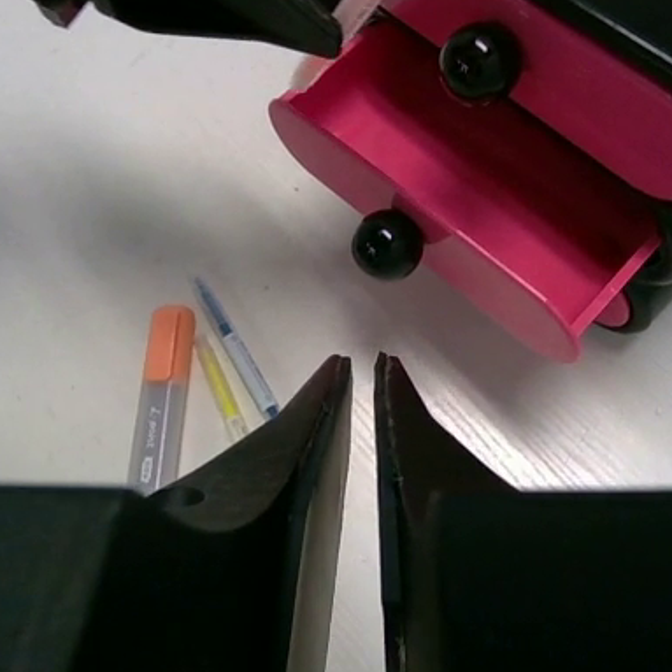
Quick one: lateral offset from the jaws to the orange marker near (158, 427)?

left: 11.3 cm

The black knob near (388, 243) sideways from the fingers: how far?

right: 0.4 cm

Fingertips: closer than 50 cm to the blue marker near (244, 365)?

yes

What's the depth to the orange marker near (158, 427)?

roughly 35.0 cm

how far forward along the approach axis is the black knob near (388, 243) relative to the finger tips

roughly 11.3 cm

